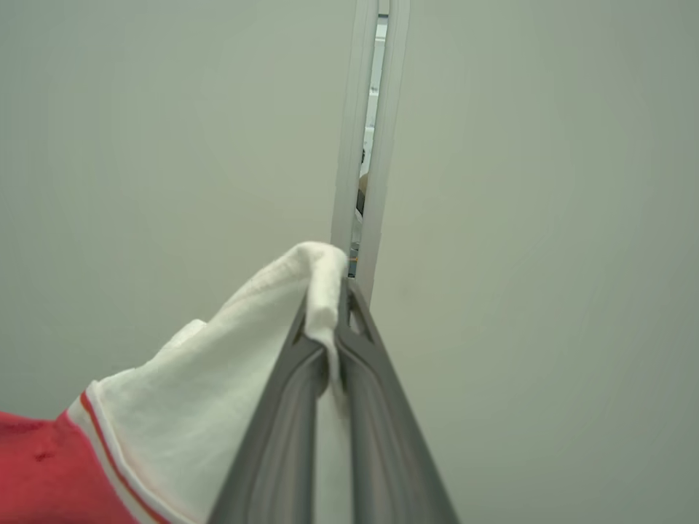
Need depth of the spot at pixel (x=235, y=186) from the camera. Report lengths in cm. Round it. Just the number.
63

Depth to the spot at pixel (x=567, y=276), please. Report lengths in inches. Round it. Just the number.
24

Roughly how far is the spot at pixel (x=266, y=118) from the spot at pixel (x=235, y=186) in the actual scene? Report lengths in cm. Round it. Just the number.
13

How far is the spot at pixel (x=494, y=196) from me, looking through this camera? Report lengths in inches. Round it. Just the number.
23

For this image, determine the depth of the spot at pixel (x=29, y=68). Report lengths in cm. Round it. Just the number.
61

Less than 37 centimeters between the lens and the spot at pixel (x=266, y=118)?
No

